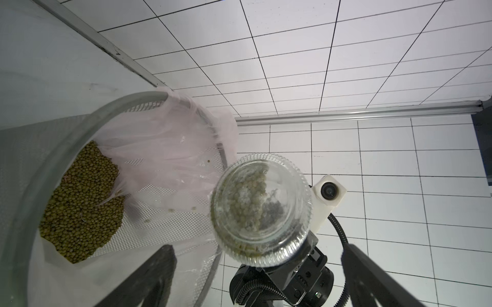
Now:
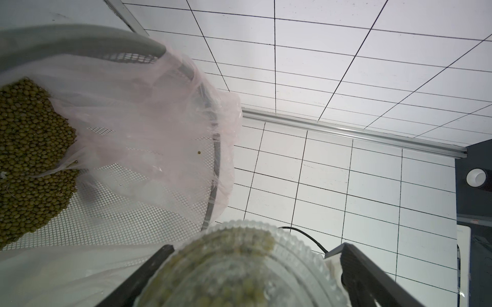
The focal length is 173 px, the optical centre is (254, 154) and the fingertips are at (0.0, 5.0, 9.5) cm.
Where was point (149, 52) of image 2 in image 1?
[158, 99]
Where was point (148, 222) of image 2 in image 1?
[181, 225]
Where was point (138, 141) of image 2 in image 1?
[162, 162]
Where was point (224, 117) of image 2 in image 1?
[221, 129]
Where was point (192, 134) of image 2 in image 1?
[200, 147]
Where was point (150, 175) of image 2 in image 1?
[176, 187]
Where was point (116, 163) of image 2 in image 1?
[150, 184]
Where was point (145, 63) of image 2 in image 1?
[157, 107]
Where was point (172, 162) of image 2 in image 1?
[190, 173]
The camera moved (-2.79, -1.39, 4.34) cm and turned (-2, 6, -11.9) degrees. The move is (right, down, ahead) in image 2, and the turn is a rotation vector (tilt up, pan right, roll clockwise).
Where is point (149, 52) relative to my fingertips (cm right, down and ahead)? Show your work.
Match in image 1: (158, 99)
Lens distortion: small, but non-square pixels can throw off triangulation
Depth by eye ≈ 9.5 cm
Right of the camera ≈ -5.8 cm
Down from the camera ≈ -5.2 cm
Offset = (right, down, depth) − fingertips = (-5.8, -5.2, 9.5) − (0.0, 5.0, 9.5) = (-5.8, -10.2, 0.0) cm
Would the fingertips close on that exact spot? no
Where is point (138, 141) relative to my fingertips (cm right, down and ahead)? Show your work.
Match in image 1: (162, 162)
Lens distortion: small
Corrected for the turn = (162, 162) rotated by (2, -6, 11.9) degrees = (138, 134)
Shift in y = 134 − 141 = -7 px, too small to triangulate
Depth by eye ≈ 20.5 cm
Right of the camera = (x − centre x) × depth / focal length = (138 − 254) × 20.5 / 173 = -13.7 cm
Down from the camera = (y − centre y) × depth / focal length = (141 − 154) × 20.5 / 173 = -1.5 cm
Offset = (right, down, depth) − fingertips = (-13.7, -1.5, 20.5) − (0.0, 5.0, 9.5) = (-13.7, -6.5, 11.0) cm
Would the fingertips close on that exact spot? no
